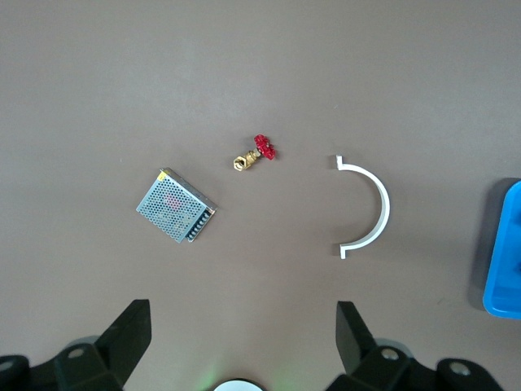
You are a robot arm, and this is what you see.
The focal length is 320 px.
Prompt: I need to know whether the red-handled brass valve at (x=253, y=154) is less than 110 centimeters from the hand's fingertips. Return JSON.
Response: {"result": true}

